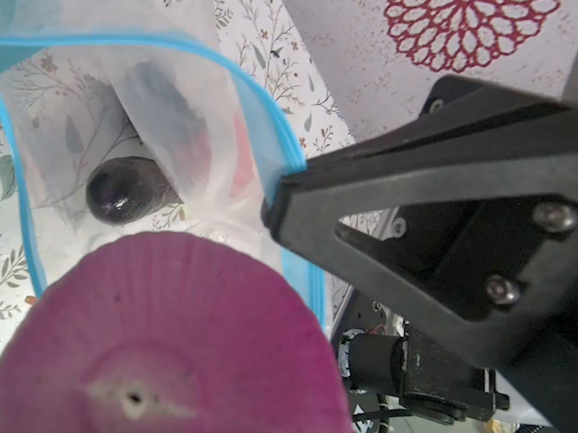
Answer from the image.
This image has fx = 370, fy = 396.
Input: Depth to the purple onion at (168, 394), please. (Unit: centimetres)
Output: around 5.7 cm
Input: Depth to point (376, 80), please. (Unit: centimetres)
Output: around 63.2 cm
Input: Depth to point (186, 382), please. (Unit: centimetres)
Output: around 5.9 cm
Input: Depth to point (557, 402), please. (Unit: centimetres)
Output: around 12.0 cm
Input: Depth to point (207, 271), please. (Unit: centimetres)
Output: around 7.2 cm
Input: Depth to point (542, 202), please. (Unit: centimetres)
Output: around 11.4 cm
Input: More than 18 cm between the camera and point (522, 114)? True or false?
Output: false
